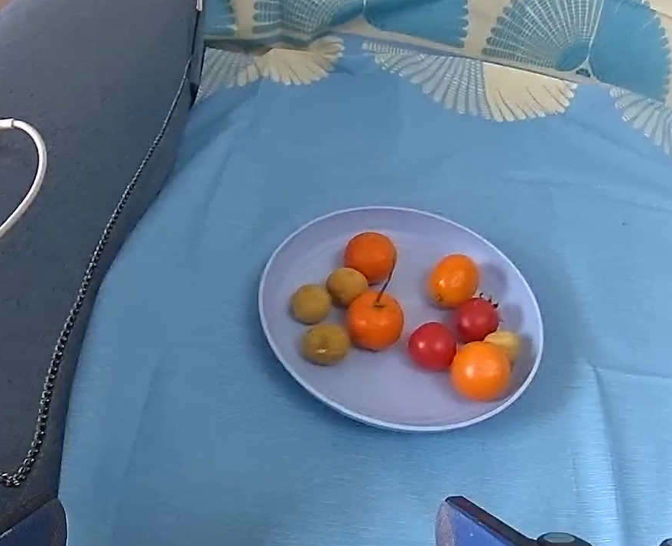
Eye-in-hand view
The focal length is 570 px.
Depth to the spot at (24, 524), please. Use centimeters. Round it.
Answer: Roughly 10 centimeters.
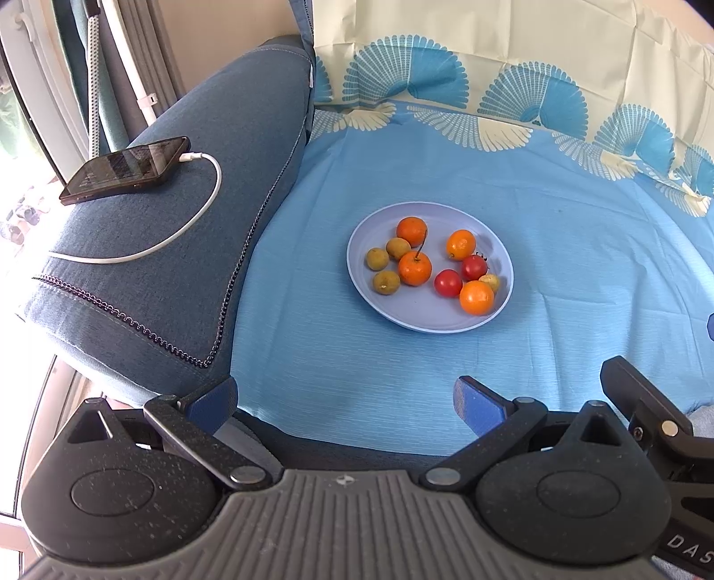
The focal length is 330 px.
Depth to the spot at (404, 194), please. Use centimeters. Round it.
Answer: Roughly 46 centimeters.
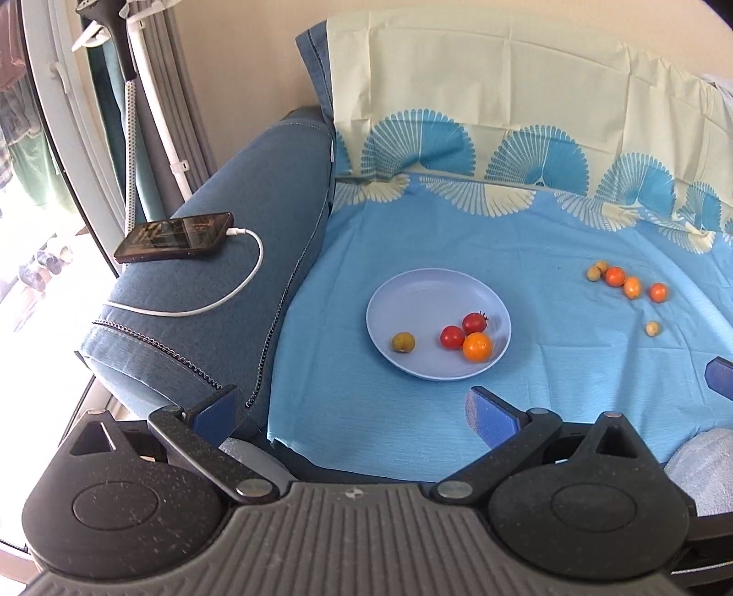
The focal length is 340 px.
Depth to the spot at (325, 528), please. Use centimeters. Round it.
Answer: Roughly 5 centimeters.
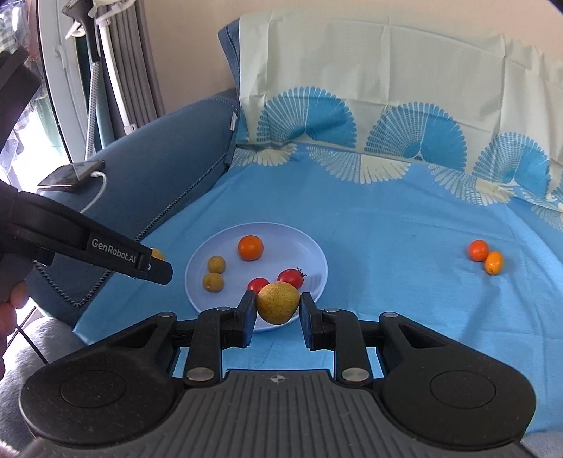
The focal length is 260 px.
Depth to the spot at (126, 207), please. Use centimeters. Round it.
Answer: Roughly 37 centimeters.
